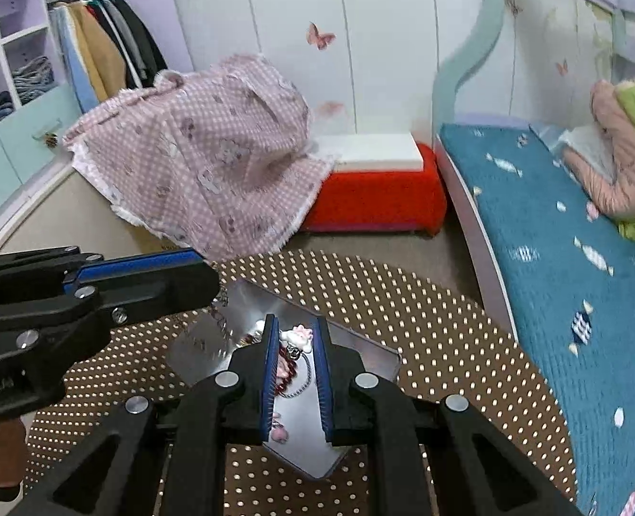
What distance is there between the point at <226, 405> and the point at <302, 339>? 182 mm.
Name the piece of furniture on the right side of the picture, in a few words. A bed with blue bedding
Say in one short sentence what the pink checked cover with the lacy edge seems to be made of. It seems to be made of fabric.
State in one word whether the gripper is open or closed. Open
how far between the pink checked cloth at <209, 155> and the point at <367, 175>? 623 mm.
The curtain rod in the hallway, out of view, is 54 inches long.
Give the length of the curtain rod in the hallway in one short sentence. The curtain rod in the hallway is 54 inches long.
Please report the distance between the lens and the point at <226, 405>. 72 mm.
